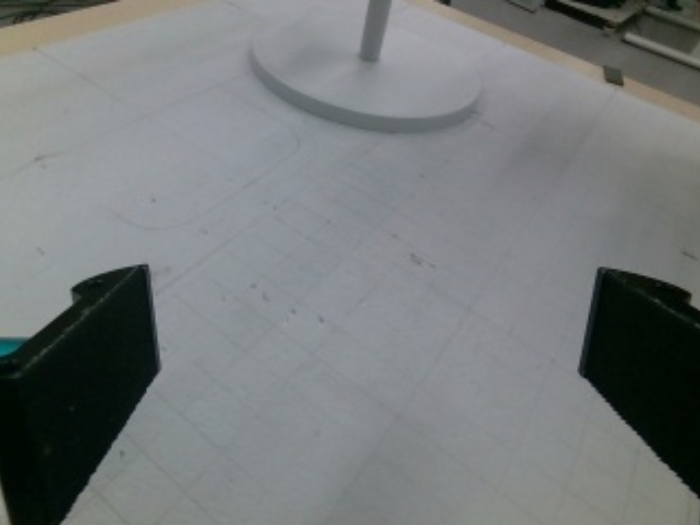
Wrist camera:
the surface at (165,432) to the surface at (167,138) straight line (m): 0.203
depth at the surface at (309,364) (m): 0.218
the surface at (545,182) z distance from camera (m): 0.363
